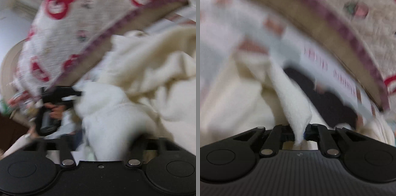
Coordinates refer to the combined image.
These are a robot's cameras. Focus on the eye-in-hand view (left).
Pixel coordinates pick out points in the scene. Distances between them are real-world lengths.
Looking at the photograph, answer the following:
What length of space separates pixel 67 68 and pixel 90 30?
286 millimetres

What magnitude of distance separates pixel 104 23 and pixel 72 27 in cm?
20.2

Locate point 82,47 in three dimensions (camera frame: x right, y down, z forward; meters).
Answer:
(-0.103, -0.320, 0.653)

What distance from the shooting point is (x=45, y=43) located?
0.611 metres

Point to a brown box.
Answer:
(1, 132)

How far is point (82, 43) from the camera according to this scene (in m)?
0.645

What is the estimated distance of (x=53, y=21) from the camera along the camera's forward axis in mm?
558

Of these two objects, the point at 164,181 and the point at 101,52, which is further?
the point at 101,52

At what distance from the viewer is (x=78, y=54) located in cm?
67.0

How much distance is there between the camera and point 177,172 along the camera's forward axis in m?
0.038

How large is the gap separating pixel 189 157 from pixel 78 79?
729 millimetres

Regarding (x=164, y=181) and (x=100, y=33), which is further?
(x=100, y=33)

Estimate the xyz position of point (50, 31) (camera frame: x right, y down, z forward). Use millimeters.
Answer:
(-309, -433, 582)

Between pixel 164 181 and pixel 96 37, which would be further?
pixel 96 37

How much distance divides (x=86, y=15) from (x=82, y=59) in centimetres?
30.1

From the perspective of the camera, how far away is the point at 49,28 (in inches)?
22.63

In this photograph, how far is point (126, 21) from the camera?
0.609 metres

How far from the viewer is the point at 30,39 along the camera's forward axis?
600 mm
